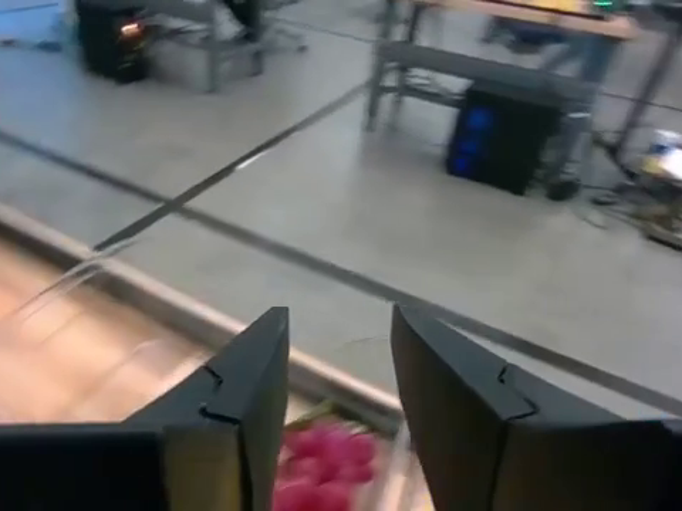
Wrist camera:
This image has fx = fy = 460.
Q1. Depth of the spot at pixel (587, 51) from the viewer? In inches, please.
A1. That's 95.5in.

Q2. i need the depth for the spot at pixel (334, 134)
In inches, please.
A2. Its depth is about 113.6in.

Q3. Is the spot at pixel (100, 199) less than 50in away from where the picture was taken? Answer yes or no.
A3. no

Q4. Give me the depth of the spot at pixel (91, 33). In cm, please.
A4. Maybe 300.1cm.

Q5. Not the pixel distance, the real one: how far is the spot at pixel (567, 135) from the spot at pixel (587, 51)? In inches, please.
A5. The distance is about 16.7in.

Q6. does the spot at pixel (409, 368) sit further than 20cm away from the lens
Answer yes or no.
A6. no

